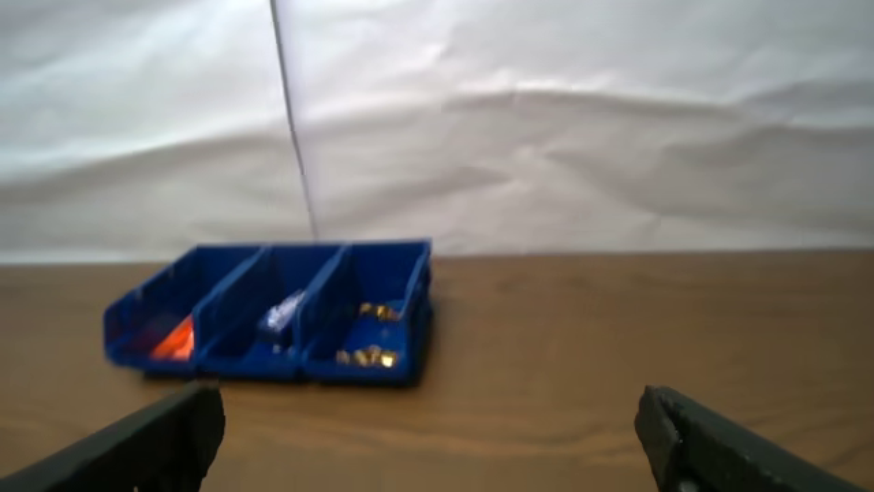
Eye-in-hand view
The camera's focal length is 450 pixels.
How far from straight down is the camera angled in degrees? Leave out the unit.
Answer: 66
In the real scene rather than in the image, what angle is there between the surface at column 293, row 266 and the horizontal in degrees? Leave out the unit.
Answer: 86
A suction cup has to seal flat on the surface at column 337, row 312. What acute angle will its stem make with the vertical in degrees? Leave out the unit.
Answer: 88
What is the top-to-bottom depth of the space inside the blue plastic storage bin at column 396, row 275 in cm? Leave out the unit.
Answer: 7.8
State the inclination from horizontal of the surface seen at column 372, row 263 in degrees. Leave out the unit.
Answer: 85
